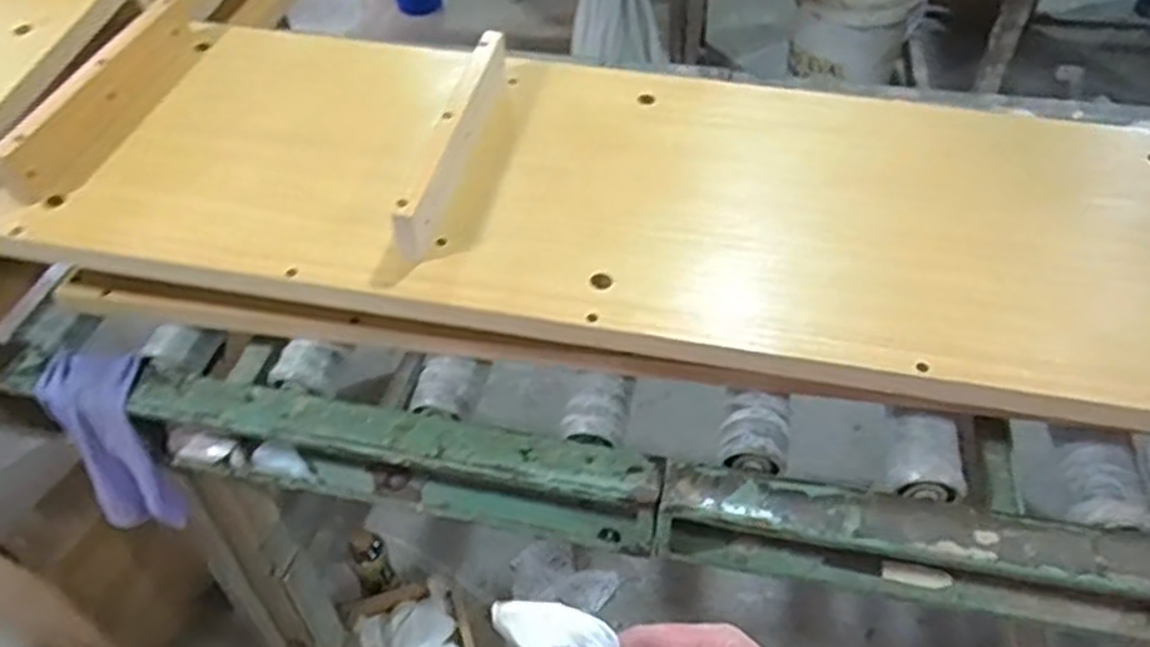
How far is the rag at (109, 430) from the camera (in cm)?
86.6
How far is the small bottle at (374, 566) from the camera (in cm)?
132.3
